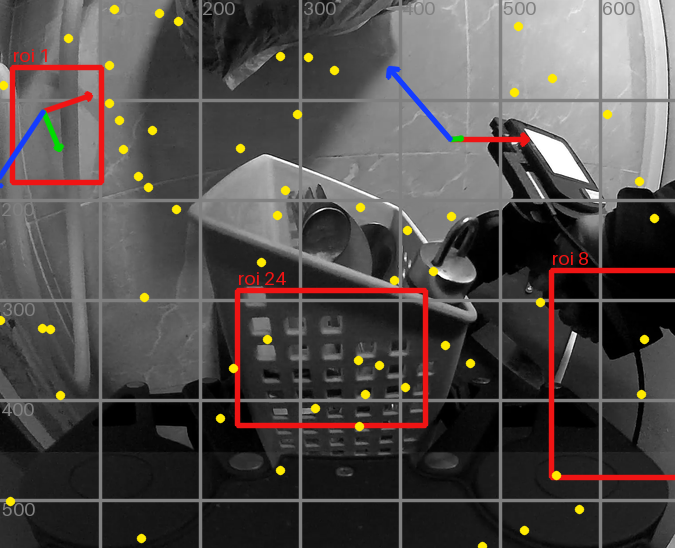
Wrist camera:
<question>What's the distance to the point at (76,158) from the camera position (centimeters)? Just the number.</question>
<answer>24.7</answer>
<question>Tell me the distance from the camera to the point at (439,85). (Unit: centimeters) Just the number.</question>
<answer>39.0</answer>
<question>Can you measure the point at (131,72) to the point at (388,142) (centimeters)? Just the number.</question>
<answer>33.1</answer>
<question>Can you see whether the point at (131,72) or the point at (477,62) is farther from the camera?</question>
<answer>point at (477,62)</answer>
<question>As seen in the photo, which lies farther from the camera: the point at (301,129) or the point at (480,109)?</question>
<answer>point at (480,109)</answer>
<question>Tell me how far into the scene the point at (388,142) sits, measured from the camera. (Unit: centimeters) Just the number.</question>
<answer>40.5</answer>
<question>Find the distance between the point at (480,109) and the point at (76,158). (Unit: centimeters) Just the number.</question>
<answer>52.8</answer>
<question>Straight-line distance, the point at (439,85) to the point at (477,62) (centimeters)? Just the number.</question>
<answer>8.6</answer>
